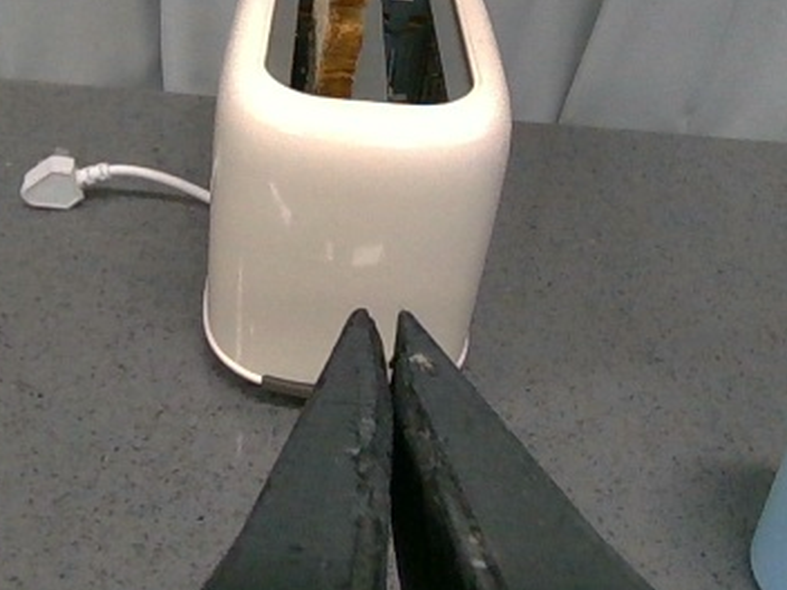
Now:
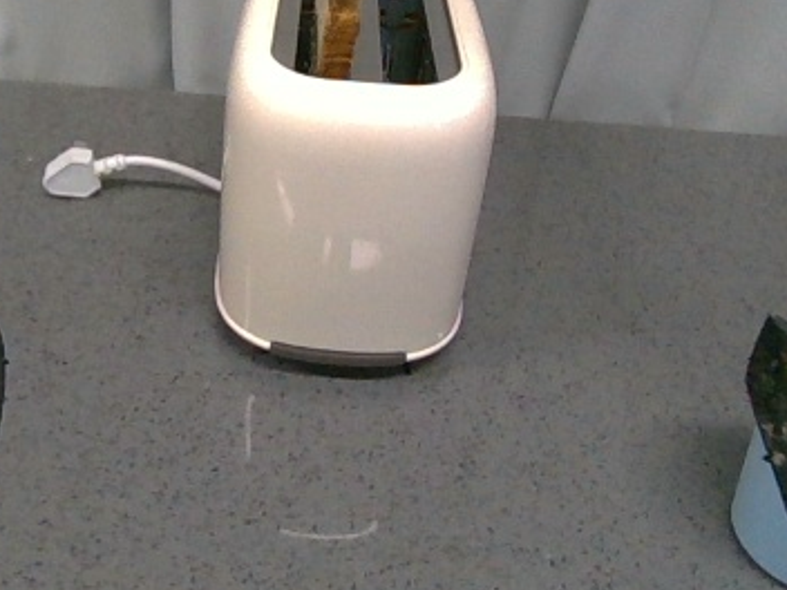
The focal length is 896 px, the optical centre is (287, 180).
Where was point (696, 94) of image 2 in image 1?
[713, 101]
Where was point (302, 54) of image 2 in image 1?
[300, 62]
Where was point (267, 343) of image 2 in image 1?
[258, 376]
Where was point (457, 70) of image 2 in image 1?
[468, 86]
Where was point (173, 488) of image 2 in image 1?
[155, 539]
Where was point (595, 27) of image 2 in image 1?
[609, 30]
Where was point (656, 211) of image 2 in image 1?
[671, 226]
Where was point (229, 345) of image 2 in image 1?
[217, 376]
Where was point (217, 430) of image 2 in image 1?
[204, 472]
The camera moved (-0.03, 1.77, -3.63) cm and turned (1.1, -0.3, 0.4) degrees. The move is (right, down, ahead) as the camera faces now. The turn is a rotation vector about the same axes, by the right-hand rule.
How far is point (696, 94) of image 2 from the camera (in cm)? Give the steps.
Same point in image 1: (713, 101)
Lens distortion: small
Without the rotation = (713, 101) rotated by (-1.1, 0.3, -0.4) degrees = (718, 115)
Parallax in x = 718 - 696 = 22 px
Pixels from centre = 718 - 287 = 431 px
Depth = (focal length * move right - pixels from centre * move ahead) / parallax = (896 * (-0.03) - 431 * (-3.63)) / 22 = (-26.88 - (-1564.53)) / 22 = 1537.65 / 22 = 69.9 cm
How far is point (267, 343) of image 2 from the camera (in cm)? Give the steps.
Same point in image 1: (258, 376)
Lens distortion: small
Without the rotation = (258, 376) rotated by (-1.1, 0.3, -0.4) degrees = (264, 394)
Parallax in y = 394 - 343 = 51 px
Pixels from centre = 394 - 180 = 214 px
Depth = (focal length * move down - pixels from centre * move ahead) / parallax = (896 * 1.77 - 214 * (-3.63)) / 51 = (1585.92 - (-776.82)) / 51 = 2362.74 / 51 = 46.3 cm
